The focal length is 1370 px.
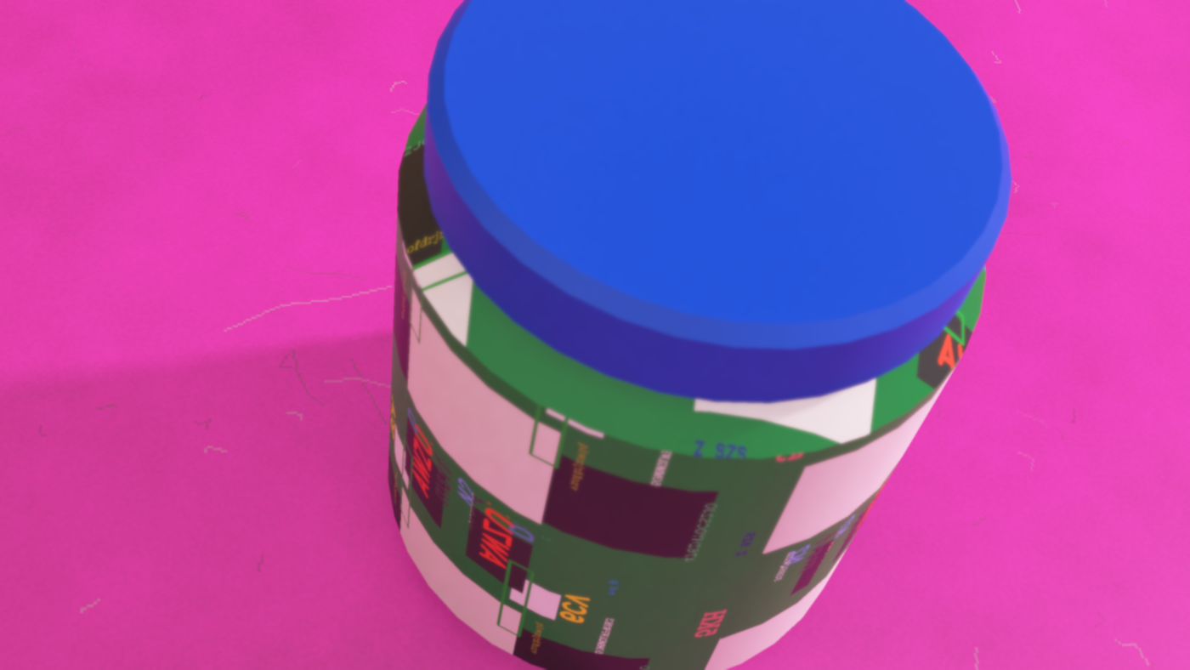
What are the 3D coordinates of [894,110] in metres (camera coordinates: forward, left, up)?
(0.176, -0.039, 0.029)

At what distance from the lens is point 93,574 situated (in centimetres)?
22.5

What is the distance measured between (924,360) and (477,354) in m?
0.06

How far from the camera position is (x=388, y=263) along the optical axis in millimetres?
273

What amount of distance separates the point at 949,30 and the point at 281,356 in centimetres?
18.9

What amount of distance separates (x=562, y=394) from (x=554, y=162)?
28 mm

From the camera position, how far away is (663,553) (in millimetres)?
184

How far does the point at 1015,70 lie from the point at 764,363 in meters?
0.21

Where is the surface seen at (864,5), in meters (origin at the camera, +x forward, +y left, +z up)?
(0.189, -0.037, 0.045)

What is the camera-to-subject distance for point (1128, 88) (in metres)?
0.34

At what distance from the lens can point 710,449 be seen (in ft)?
0.54

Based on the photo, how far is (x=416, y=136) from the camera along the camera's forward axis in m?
0.19

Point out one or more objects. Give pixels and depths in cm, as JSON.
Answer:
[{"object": "jar", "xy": [675, 309], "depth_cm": 15.1}]

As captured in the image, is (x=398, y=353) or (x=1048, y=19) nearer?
(x=398, y=353)

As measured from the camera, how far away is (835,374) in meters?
0.16

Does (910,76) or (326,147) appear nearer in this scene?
(910,76)

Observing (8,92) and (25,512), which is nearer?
(25,512)

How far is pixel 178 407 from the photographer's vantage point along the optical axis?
246mm
